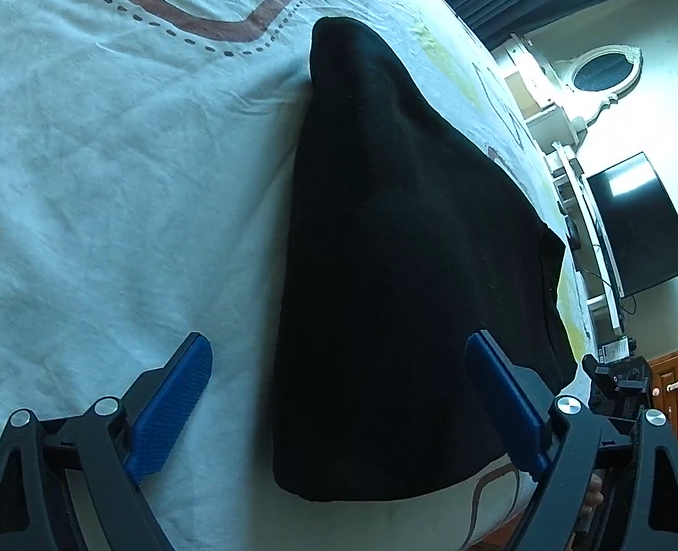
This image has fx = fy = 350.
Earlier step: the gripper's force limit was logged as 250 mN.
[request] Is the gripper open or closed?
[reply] Open
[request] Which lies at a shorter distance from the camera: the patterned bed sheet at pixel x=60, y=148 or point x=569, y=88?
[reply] the patterned bed sheet at pixel x=60, y=148
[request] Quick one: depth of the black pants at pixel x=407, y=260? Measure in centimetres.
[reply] 13.2 cm
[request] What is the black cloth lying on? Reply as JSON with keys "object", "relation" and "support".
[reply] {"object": "black cloth", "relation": "on", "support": "bedsheet"}
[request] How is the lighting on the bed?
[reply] Dim, with a cool bluish tint
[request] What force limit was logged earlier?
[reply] 250 mN
